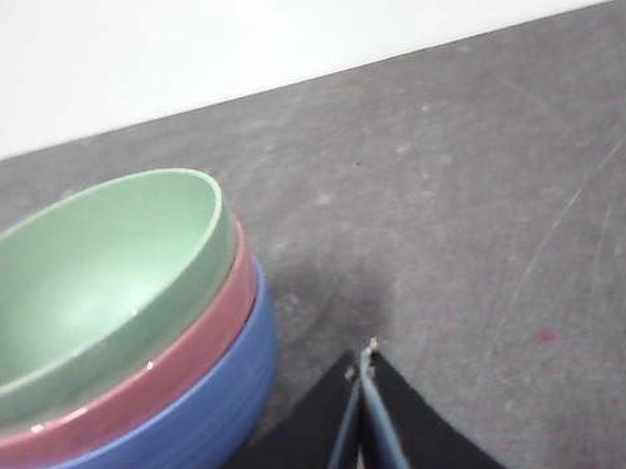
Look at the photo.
From the lens, the point at (37, 235) is about three hundred nineteen millimetres away.
Depth-wise, of the red bowl @ (155, 377) and the green bowl @ (76, 289), the nearer is the red bowl.
Seen from the camera, the point at (203, 263) lies at a depth of two hundred thirty millimetres.
The estimated depth of the point at (41, 288) from the camera is three hundred twenty-three millimetres.
Relative to the camera, the point at (225, 315) sits at a depth of two hundred forty-one millimetres.
